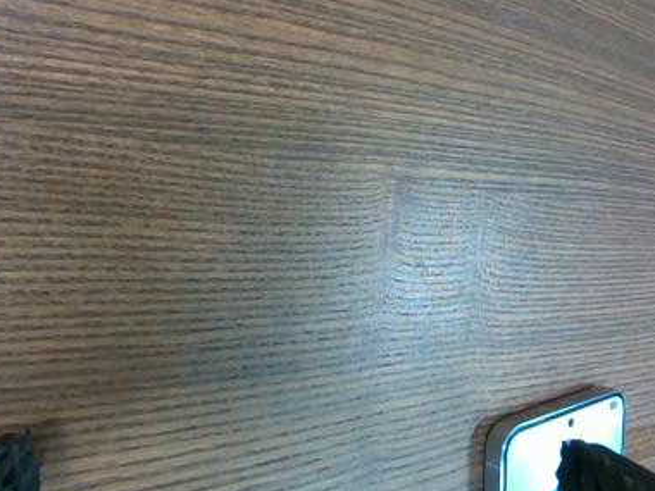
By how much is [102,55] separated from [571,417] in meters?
0.18

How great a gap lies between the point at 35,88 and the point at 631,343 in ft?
0.74

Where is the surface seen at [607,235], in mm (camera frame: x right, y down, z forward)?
(105, -4, 212)

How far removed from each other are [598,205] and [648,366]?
8.1 centimetres

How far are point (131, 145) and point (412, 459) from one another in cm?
11.4

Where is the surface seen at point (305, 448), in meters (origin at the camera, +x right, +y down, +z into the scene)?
(-0.005, 0.051, 0.138)

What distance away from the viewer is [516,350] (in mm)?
184

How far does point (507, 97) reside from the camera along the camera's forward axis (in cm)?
17.5

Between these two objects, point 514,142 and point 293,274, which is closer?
point 293,274

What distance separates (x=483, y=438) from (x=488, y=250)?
60 mm

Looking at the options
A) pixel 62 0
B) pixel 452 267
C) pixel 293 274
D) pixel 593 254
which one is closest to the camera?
pixel 62 0

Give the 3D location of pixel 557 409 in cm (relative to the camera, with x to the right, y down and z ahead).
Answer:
(7.8, 5.6, 19.0)

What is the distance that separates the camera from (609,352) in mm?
218

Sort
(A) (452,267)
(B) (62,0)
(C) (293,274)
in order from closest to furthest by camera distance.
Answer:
(B) (62,0) < (C) (293,274) < (A) (452,267)

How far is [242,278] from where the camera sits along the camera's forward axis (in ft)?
0.41

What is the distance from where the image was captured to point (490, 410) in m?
0.18

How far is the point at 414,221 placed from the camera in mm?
155

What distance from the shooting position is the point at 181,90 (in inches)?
4.57

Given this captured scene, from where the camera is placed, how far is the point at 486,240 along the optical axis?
0.566 ft

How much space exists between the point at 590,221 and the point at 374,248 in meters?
0.10

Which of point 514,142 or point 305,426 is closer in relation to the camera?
point 305,426

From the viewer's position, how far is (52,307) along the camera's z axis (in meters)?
0.10

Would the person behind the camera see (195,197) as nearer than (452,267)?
Yes
